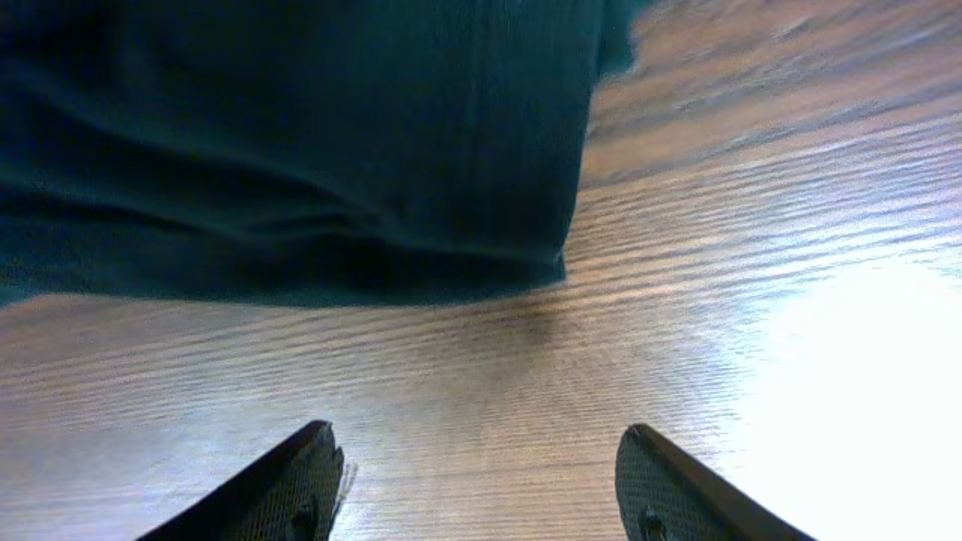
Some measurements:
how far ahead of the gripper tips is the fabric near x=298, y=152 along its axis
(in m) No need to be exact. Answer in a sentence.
To be level with the fabric near x=298, y=152, the gripper must still advance 0.05 m.
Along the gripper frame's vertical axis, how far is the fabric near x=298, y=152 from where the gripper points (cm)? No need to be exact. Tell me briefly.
You'd move 5 cm up.
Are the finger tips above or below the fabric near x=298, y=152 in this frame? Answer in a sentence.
In the frame, the finger tips are below the fabric near x=298, y=152.
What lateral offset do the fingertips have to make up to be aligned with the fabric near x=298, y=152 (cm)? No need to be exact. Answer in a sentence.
The lateral offset of the fabric near x=298, y=152 from the gripper fingertips is 5 cm to the left.
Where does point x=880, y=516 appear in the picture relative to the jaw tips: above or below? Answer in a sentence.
In the picture, point x=880, y=516 is below the jaw tips.
